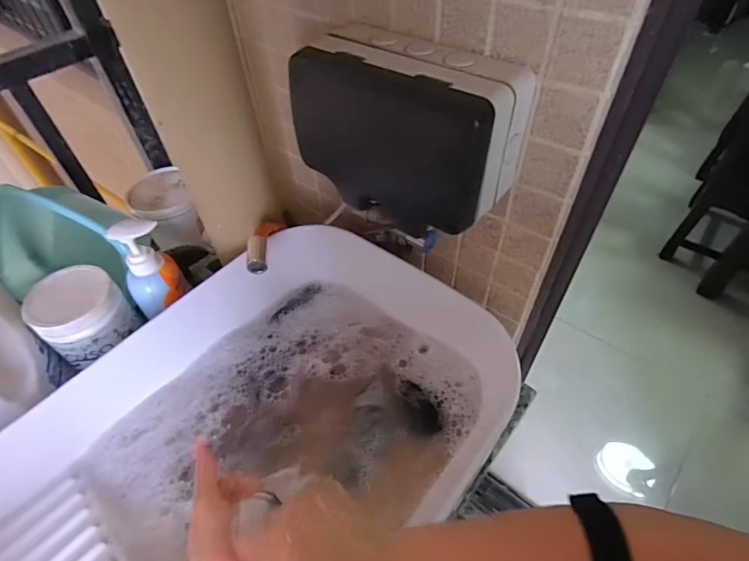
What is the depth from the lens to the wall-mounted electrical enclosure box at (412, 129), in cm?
40.2
